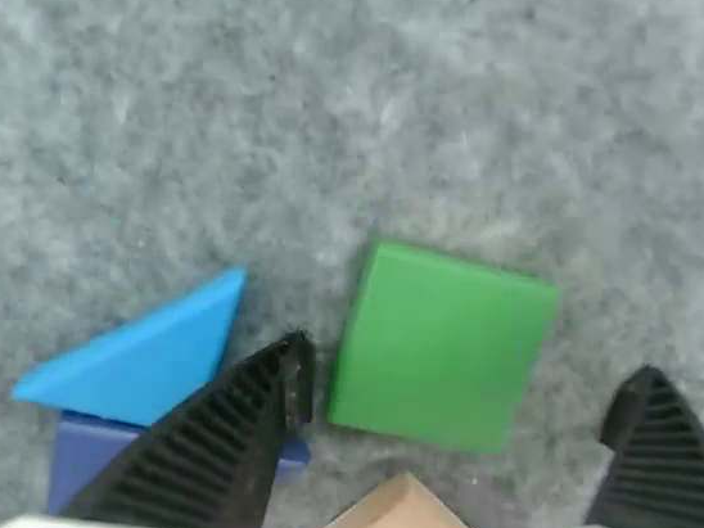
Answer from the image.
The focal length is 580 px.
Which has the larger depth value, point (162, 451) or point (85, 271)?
point (85, 271)
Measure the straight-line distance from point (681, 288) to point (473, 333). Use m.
approximately 0.046 m
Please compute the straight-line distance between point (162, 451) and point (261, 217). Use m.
approximately 0.043 m
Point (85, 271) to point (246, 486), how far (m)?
approximately 0.050 m
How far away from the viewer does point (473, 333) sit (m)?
approximately 0.107 m
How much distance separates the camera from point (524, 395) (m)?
approximately 0.122 m
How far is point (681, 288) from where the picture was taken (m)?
approximately 0.118 m
